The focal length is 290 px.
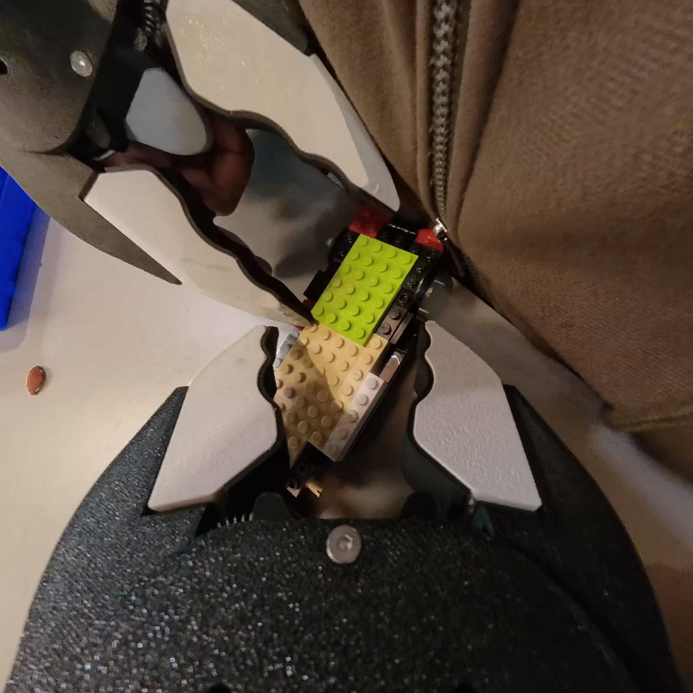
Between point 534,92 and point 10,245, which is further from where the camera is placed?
point 10,245

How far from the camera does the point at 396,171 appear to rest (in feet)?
0.37

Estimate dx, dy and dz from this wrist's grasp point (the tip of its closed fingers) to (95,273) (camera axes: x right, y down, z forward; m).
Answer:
(-0.195, -0.047, 0.083)

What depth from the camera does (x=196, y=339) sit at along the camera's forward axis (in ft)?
0.61

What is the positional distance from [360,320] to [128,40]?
118mm

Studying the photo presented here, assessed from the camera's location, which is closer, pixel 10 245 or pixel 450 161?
pixel 450 161

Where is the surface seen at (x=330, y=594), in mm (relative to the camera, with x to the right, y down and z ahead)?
(-2, 37, 44)

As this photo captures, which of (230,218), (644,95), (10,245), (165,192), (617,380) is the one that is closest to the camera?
(644,95)

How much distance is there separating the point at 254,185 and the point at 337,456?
0.19 m

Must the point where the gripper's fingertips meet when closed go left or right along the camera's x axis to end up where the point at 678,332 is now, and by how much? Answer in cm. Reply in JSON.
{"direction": "right", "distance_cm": 6.5}

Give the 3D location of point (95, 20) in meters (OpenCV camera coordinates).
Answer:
(-0.071, -0.093, 0.083)

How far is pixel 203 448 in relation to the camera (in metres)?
0.07

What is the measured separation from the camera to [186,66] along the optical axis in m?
0.09

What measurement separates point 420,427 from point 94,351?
0.24 metres

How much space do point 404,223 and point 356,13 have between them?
7.7 cm

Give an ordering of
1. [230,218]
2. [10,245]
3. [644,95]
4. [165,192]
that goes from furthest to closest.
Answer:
[10,245]
[230,218]
[165,192]
[644,95]

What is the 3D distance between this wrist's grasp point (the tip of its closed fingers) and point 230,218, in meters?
0.13

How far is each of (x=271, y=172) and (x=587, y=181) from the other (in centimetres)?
20.2

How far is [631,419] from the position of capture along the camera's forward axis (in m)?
0.09

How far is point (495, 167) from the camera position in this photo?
64mm

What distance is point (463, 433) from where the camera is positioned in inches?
2.91

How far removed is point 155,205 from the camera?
10.6 centimetres

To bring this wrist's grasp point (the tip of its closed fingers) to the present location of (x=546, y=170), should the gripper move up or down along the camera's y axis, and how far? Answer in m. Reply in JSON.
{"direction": "up", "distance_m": 0.023}

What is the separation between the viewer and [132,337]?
0.20 m

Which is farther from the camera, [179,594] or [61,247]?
[61,247]

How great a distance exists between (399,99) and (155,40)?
0.275ft

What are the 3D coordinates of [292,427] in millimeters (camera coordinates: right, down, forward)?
(-25, 37, 134)
